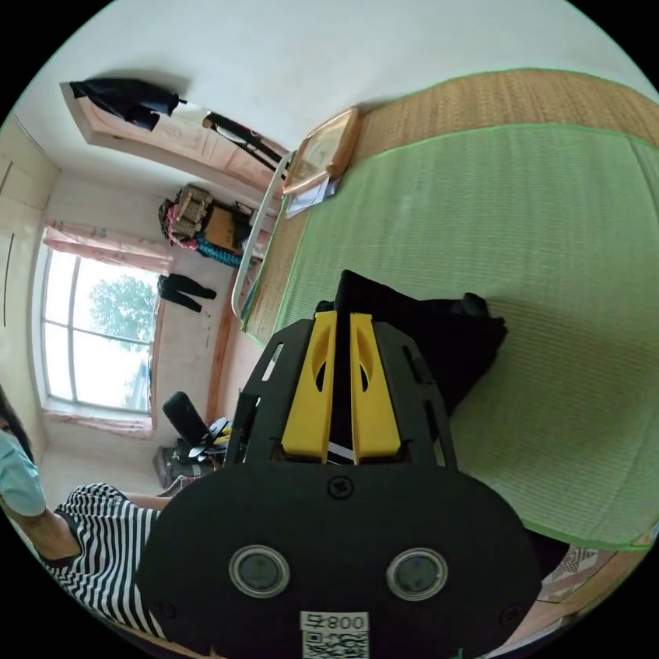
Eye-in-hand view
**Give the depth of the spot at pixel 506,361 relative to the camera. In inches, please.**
9.2 in, roughly.

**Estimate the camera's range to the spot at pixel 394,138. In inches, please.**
17.1 in, roughly.

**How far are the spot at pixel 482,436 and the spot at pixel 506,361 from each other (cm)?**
They're about 10.9 cm apart.

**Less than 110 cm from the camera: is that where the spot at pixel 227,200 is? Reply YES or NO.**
NO

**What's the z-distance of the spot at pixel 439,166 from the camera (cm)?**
Depth: 34.0 cm.

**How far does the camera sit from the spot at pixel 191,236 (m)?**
Depth: 1.649 m.

